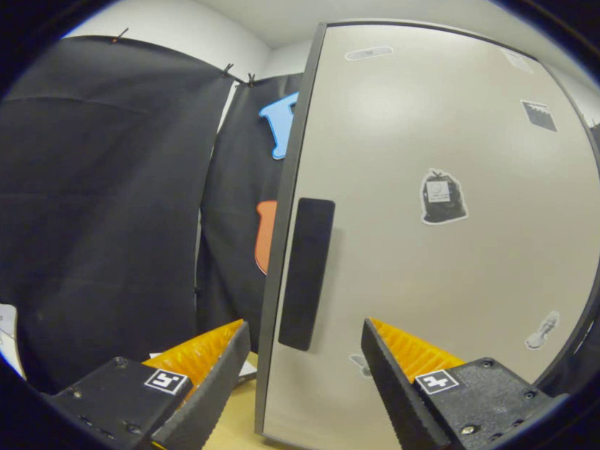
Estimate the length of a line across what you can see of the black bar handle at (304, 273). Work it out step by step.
Actual span ~ 3.2 cm
Opposite edges: (287, 271), (323, 276)
Apparent span = sqrt((323 - 287)**2 + (276 - 271)**2) = 36 px
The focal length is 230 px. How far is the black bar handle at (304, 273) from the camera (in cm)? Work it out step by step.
Depth = focal length * actual span / apparent span = 230 * 3.2 / 36 = 20.4 cm
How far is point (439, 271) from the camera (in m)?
0.177
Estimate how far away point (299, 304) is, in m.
0.197
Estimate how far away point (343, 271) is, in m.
0.216
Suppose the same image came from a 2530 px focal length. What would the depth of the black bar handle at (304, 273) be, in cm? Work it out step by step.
Depth = focal length * actual span / apparent span = 2530 * 3.2 / 36 = 224.9 cm
